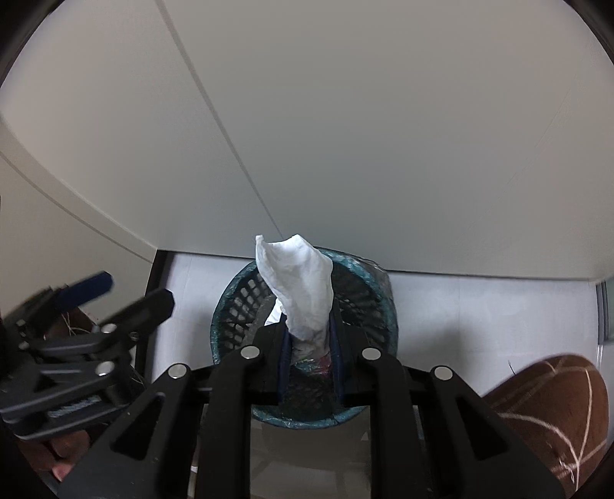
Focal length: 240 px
Question: Which is farther out, the tissue at (303, 284) or point (479, 245)? Answer in a sentence.
Answer: The more distant is point (479, 245).

Question: Point (195, 270) is how far from the camera, in metres? Roughly is fine. Tell me briefly.
Answer: Close to 0.66 m.

Question: Does point (317, 200) or point (462, 89) sit farther from the camera? Answer in a sentence.
Answer: It would be point (317, 200).

